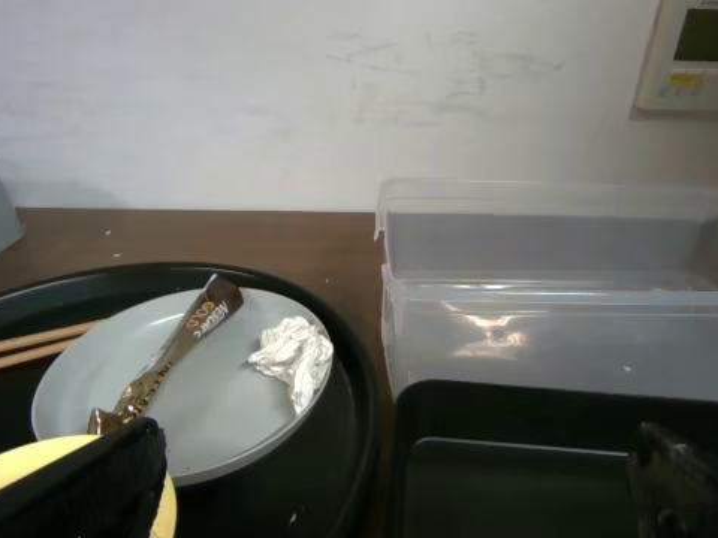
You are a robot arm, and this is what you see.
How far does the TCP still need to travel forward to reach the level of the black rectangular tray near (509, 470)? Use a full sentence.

Counting only the direction the gripper points, the black rectangular tray near (509, 470) is ahead of the jaw tips by 0.139 m.

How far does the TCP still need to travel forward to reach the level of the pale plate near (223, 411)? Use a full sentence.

Counting only the direction the gripper points, the pale plate near (223, 411) is ahead of the jaw tips by 0.177 m.

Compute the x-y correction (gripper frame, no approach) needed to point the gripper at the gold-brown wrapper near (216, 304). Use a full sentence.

The sideways and vertical offset from the gripper's axis to the gold-brown wrapper near (216, 304) is 0.141 m left and 0.113 m down.

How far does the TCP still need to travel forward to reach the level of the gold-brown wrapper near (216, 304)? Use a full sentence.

Counting only the direction the gripper points, the gold-brown wrapper near (216, 304) is ahead of the jaw tips by 0.260 m.

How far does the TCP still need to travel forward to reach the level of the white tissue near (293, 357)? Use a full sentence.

Counting only the direction the gripper points, the white tissue near (293, 357) is ahead of the jaw tips by 0.214 m.

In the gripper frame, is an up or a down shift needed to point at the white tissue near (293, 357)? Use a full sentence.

In the tool frame, pointing straight at the white tissue near (293, 357) requires the gripper to move down.

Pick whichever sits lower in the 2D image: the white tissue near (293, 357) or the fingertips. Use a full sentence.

The fingertips are lower in the 2D image.

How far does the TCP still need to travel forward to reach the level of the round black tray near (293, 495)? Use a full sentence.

Counting only the direction the gripper points, the round black tray near (293, 495) is ahead of the jaw tips by 0.119 m.

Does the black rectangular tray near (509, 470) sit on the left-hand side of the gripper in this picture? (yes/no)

no

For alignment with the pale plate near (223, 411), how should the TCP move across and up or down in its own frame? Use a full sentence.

In gripper coordinates, pointing the fingers straight at the pale plate near (223, 411) calls for a shift of 0.113 m left and 0.147 m down.

